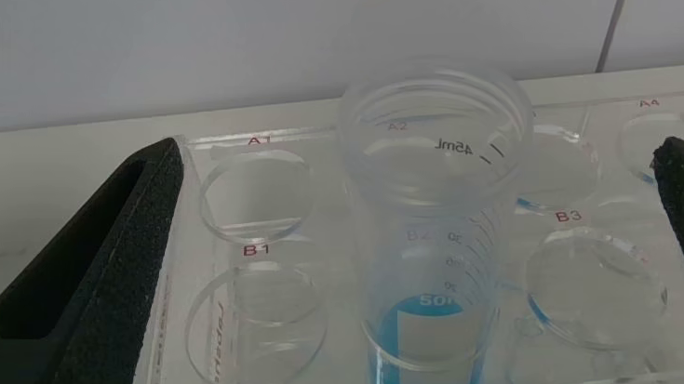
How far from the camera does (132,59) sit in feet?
0.871

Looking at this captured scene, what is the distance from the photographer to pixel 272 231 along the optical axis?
0.572ft

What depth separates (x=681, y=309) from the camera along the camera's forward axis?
0.188 m

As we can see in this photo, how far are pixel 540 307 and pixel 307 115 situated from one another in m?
0.158

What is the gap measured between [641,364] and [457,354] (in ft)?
0.194

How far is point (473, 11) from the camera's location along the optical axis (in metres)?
0.261

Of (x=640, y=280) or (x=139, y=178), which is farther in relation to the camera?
(x=640, y=280)

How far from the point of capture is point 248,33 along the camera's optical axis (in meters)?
0.260

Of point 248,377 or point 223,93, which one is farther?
point 223,93

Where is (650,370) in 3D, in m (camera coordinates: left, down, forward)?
(-0.083, 0.048, 0.159)

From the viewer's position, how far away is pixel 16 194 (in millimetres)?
264

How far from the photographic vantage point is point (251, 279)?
0.168 meters

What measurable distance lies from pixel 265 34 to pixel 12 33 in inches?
4.07

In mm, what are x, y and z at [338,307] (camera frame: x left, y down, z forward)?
(1, 32, 168)

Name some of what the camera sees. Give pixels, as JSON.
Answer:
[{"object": "blue-pigment tube", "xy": [432, 281]}]

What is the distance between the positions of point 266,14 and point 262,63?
25mm

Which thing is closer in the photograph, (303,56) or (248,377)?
(248,377)

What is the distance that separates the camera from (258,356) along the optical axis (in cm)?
16.1
